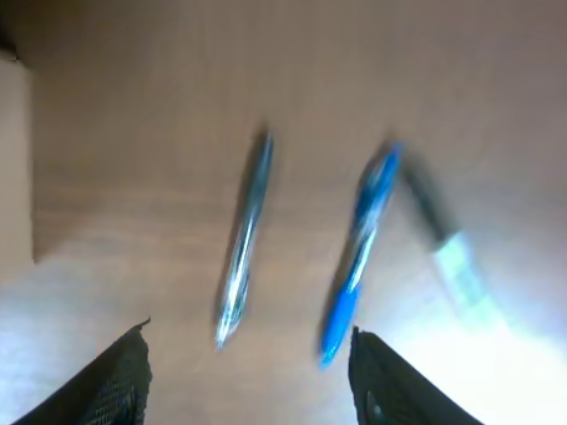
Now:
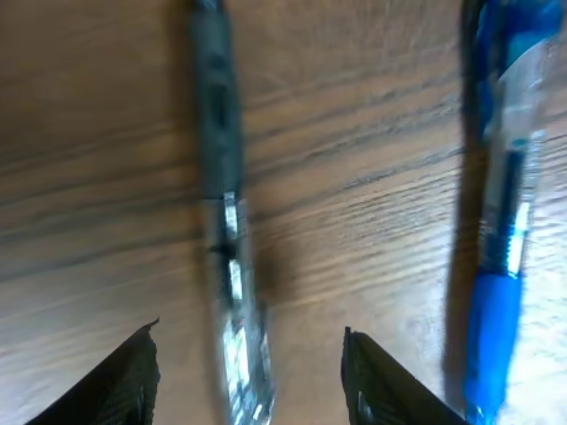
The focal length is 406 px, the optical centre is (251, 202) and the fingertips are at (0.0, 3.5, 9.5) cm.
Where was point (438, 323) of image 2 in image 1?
[318, 308]
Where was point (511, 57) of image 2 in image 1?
[371, 207]
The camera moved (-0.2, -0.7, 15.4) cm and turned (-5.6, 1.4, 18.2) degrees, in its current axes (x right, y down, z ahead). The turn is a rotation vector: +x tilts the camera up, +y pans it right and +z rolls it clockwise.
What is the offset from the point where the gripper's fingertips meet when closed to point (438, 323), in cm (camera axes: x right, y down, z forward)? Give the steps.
Same point in image 1: (318, 308)
Lens distortion: small
Corrected for the turn = (318, 308) rotated by (5.6, -1.4, -18.2) degrees = (330, 243)
Parallax in x = 330 - 438 = -108 px
Pixels from centre = 330 - 251 = 79 px
Depth = (focal length * move right - pixels from centre * move ahead) / parallax = (406 * (-0.2) - 79 * 15.4) / (-108) = (-81.2 - 1216.6) / (-108) = -1297.8 / (-108) = 12.0 cm
Right of the camera = (x - centre x) * depth / focal length = (438 - 251) * 12.0 / 406 = 5.5 cm
Down from the camera = (y - centre y) * depth / focal length = (323 - 202) * 12.0 / 406 = 3.6 cm
Offset = (right, down, depth) - fingertips = (5.5, 3.6, 12.0) - (0.0, 3.5, 9.5) = (5.5, 0.1, 2.5) cm
Between the fingers? no
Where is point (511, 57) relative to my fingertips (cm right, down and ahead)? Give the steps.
Same point in image 1: (371, 207)
Lens distortion: small
Corrected for the turn = (371, 207) rotated by (5.6, -1.4, -18.2) degrees = (351, 132)
Parallax in x = 351 - 511 = -160 px
Pixels from centre = 351 - 251 = 100 px
Depth = (focal length * move right - pixels from centre * move ahead) / parallax = (406 * (-0.2) - 100 * 15.4) / (-160) = (-81.2 - 1540) / (-160) = -1621.2 / (-160) = 10.1 cm
Right of the camera ~ 6.6 cm
Down from the camera ~ -3.7 cm
Offset = (right, down, depth) - fingertips = (6.6, -3.7, 10.1) - (0.0, 3.5, 9.5) = (6.6, -7.2, 0.6) cm
Between the fingers? no
